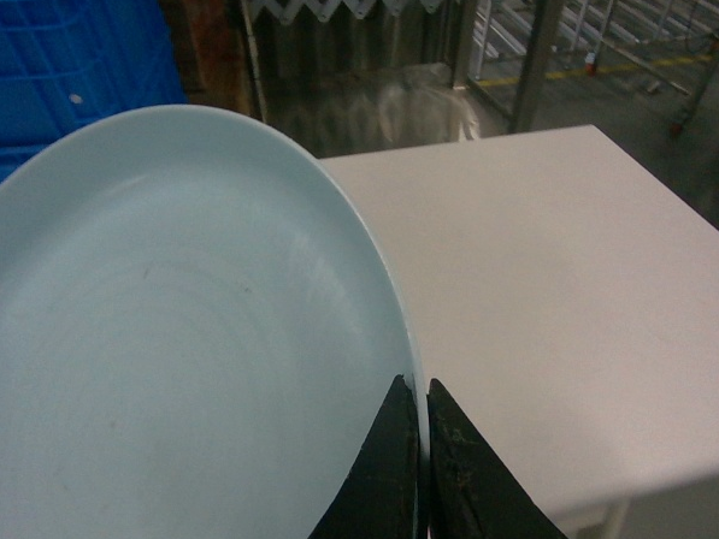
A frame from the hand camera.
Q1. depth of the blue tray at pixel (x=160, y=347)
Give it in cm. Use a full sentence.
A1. Along the camera's viewing axis, the blue tray at pixel (x=160, y=347) is 13.5 centimeters out.

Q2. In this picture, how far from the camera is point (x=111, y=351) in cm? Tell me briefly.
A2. The camera is separated from point (x=111, y=351) by 14.0 centimeters.

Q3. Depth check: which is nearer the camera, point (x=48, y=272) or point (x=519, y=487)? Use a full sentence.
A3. In this photo, of point (x=48, y=272) and point (x=519, y=487), the one closer to the camera is point (x=519, y=487).

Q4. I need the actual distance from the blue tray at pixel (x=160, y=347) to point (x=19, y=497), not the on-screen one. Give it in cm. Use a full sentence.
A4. The actual distance between the blue tray at pixel (x=160, y=347) and point (x=19, y=497) is close to 5.5 centimeters.

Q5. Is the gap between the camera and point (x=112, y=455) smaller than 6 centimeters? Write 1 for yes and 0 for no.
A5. 0

